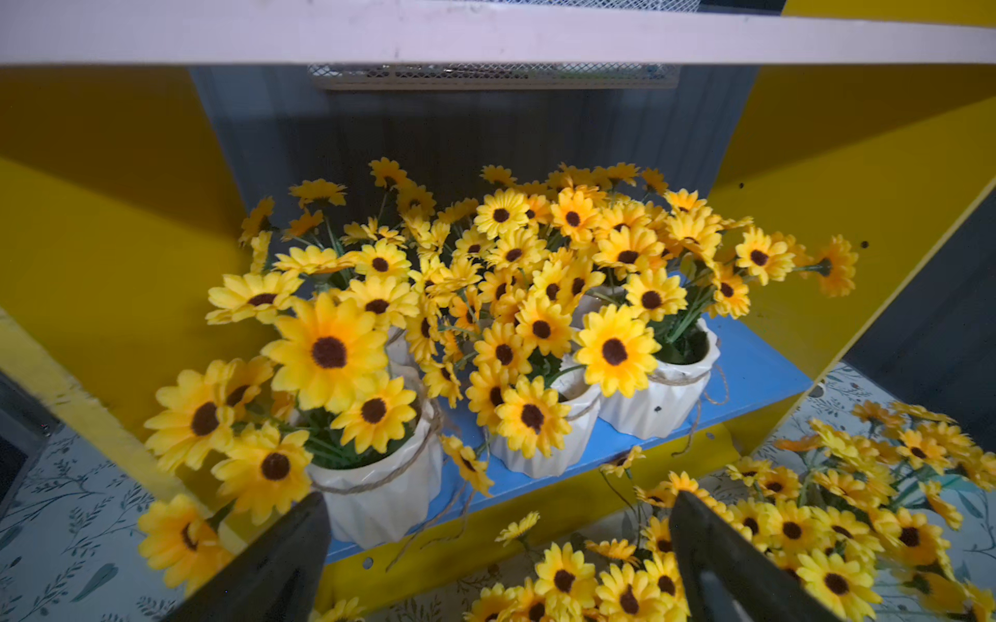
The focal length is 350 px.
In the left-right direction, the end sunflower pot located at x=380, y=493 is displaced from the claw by 66 millimetres left.
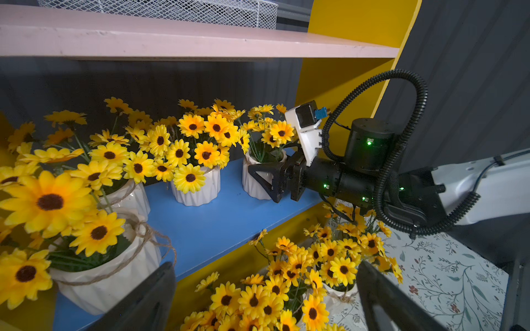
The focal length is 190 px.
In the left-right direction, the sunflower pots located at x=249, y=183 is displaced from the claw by 31 millimetres left.
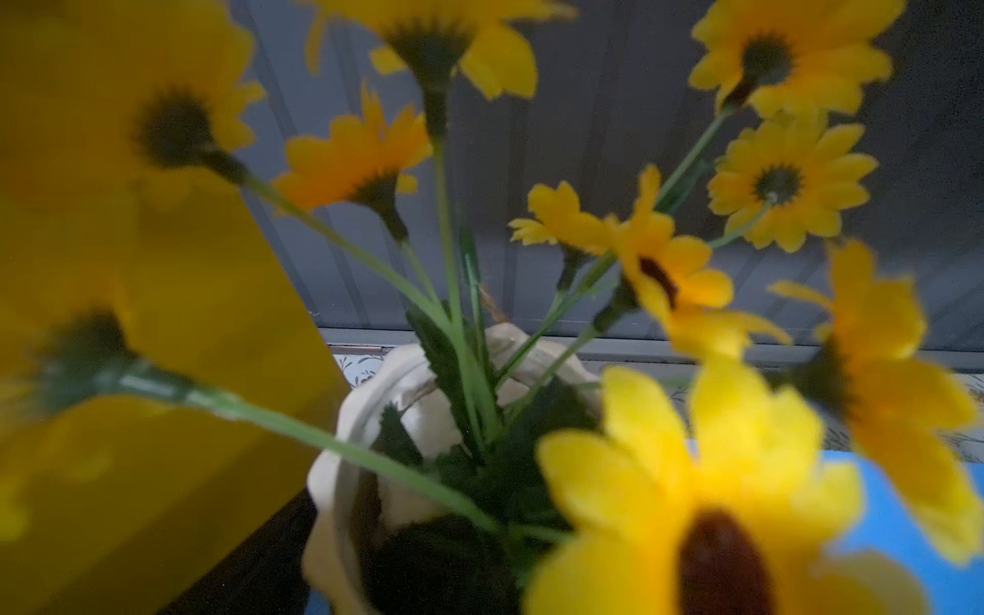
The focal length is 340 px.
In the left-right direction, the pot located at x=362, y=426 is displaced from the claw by 35 millimetres left.
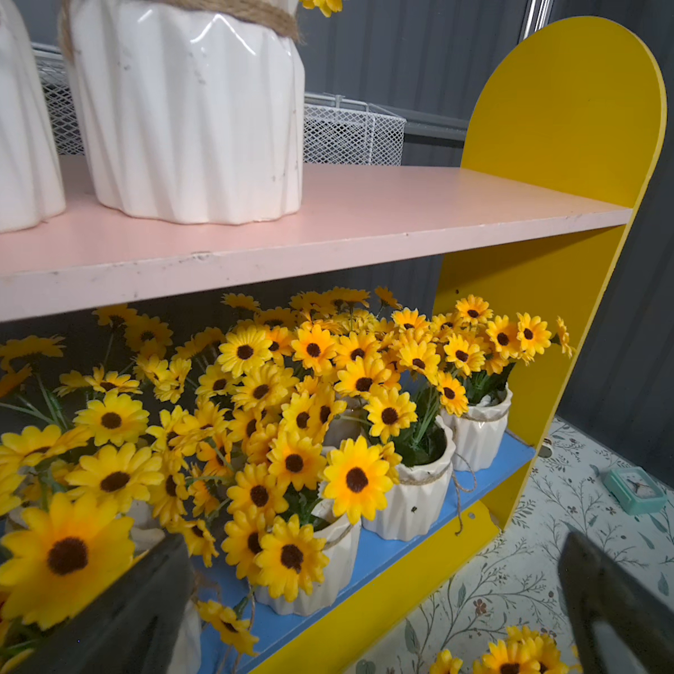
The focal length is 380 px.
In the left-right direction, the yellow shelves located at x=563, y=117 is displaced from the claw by 181 millimetres right.
